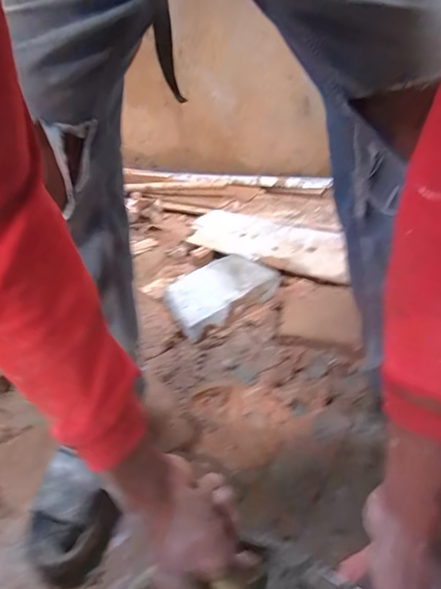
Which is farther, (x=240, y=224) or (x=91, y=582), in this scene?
(x=240, y=224)

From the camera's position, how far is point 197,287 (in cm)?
108.7

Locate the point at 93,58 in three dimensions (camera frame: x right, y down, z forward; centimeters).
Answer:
(-14.1, -26.2, 42.4)

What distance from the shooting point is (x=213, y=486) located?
36.2 cm

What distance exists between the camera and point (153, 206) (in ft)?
5.663

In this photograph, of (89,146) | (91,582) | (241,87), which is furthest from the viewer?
(241,87)

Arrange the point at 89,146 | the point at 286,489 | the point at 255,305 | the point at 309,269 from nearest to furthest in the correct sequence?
1. the point at 89,146
2. the point at 286,489
3. the point at 255,305
4. the point at 309,269

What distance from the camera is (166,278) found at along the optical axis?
1.243 meters

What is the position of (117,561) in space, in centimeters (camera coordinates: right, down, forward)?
(-15.1, 39.0, 55.7)

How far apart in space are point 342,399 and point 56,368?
0.646m

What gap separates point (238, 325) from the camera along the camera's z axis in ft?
3.259

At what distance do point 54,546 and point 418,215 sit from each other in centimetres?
61.7

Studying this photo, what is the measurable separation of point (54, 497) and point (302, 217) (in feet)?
3.807

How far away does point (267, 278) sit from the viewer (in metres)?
1.116

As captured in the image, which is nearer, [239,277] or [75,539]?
[75,539]

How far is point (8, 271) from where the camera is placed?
24.4 centimetres

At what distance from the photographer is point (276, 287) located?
3.596ft

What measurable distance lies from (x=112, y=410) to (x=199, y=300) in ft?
2.390

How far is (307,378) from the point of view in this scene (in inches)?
32.61

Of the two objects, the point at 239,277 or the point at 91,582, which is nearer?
the point at 91,582

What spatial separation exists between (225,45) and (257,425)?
1.623 m

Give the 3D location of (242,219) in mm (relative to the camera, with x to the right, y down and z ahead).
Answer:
(85, -292, 1480)

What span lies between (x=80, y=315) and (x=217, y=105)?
1733mm
